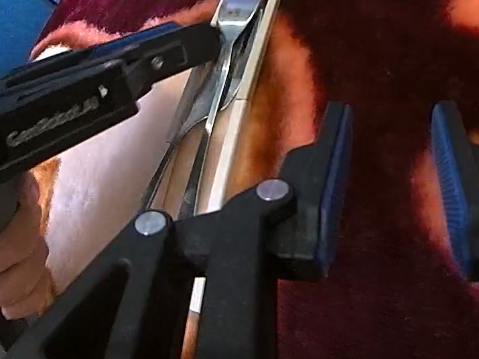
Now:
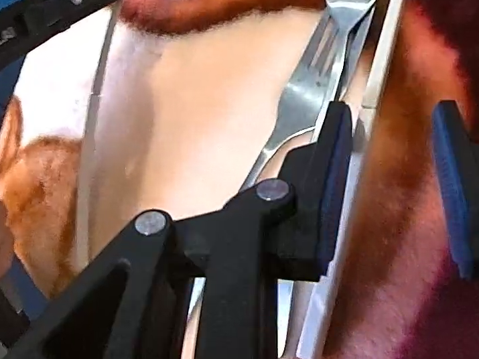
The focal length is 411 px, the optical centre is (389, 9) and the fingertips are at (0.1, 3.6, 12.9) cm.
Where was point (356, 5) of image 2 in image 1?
[238, 22]
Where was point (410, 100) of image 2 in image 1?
[272, 93]
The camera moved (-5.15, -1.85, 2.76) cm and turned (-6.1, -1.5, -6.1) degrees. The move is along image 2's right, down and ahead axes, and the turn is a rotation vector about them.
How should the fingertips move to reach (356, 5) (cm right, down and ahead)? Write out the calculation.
Match in image 1: (238, 22)
Lens distortion: too large to triangulate
Estimated depth ~ 15.1 cm
Right of the camera = (x - centre x) * depth / focal length = (356 - 389) * 15.1 / 411 = -1.2 cm
Down from the camera = (y - centre y) * depth / focal length = (5 - 9) * 15.1 / 411 = -0.1 cm
From the fingertips = (right, down, depth) - fingertips = (-1.2, -0.1, 15.1) - (0.1, 3.6, 12.9) = (-1.3, -3.7, 2.2) cm
Between the fingers? no
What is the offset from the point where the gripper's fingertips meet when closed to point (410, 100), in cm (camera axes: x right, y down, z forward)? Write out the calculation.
Match in image 1: (272, 93)
Lens distortion: small
Corrected for the turn = (272, 93) rotated by (6.1, 1.5, 6.1) degrees = (279, 36)
Parallax in x = 279 - 410 = -131 px
Pixels from centre = 279 - 389 = -110 px
Depth = (focal length * move right - pixels from centre * move ahead) / parallax = (411 * (-5.15) - (-110) * 2.76) / (-131) = (-2116.65 - (-303.6)) / (-131) = -1813.05 / (-131) = 13.8 cm
Right of the camera = (x - centre x) * depth / focal length = (410 - 389) * 13.8 / 411 = 0.7 cm
Down from the camera = (y - centre y) * depth / focal length = (100 - 9) * 13.8 / 411 = 3.1 cm
From the fingertips = (right, down, depth) - fingertips = (0.7, 3.1, 13.8) - (0.1, 3.6, 12.9) = (0.6, -0.5, 0.9) cm
Between the fingers? maybe
